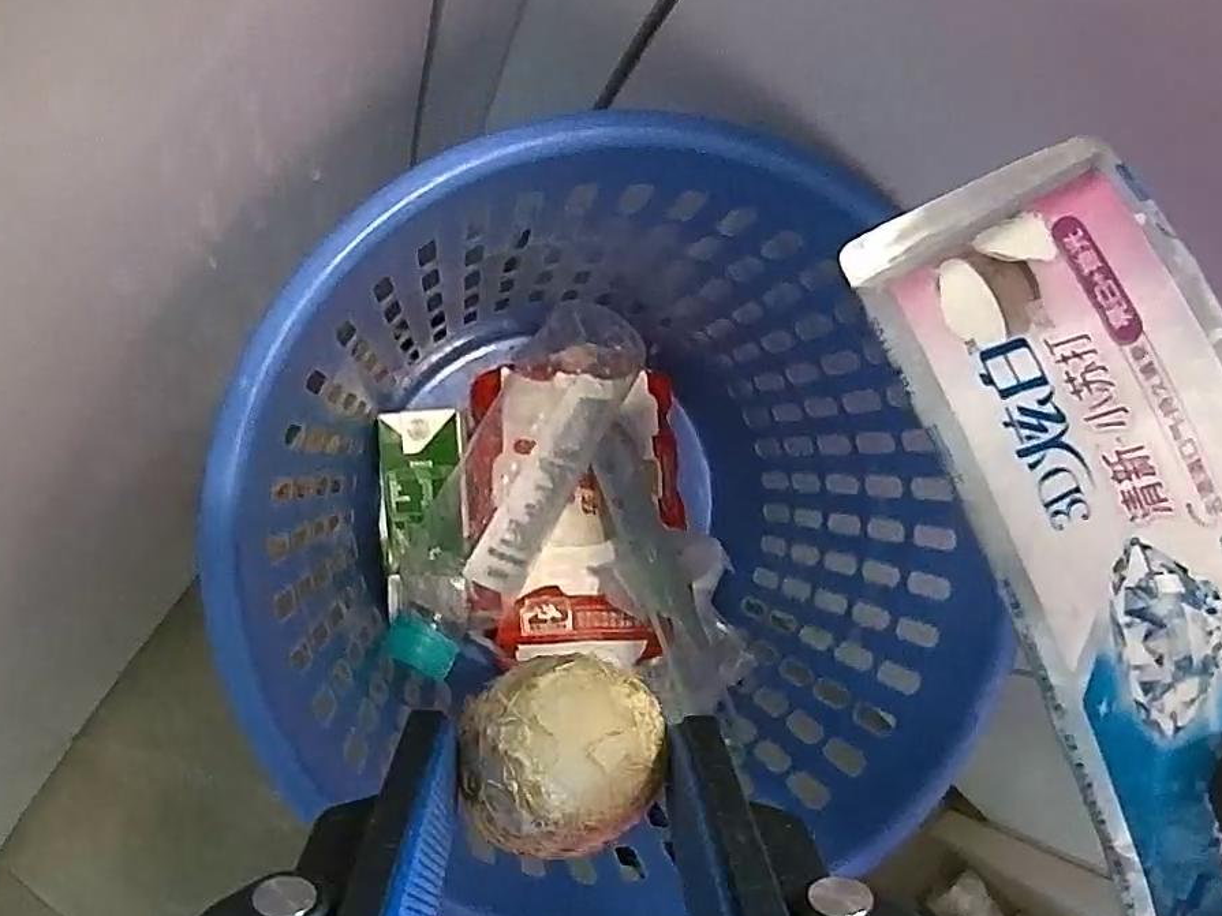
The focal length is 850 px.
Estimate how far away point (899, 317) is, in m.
0.139
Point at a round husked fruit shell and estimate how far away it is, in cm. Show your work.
Pixel: (564, 746)
Endpoints: (559, 659), (566, 857)
Size in pixels = √((566 - 559)² + (857 - 659)²) = 198 px
Physical size ≈ 2.7 cm
Distance = focal length × physical size / size in pixels = 850 × 2.7 / 198 = 11.6 cm
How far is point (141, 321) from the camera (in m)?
0.234
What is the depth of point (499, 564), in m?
0.386
